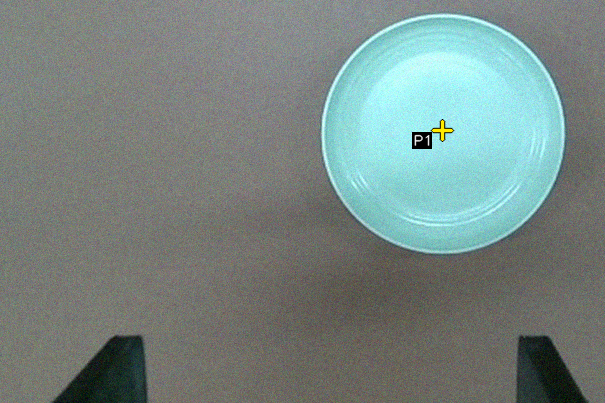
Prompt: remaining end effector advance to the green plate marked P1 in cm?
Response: 37.1 cm in the pointing direction.

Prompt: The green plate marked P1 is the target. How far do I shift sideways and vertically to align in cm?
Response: Jog 6.9 cm to the right and 1.3 cm up.

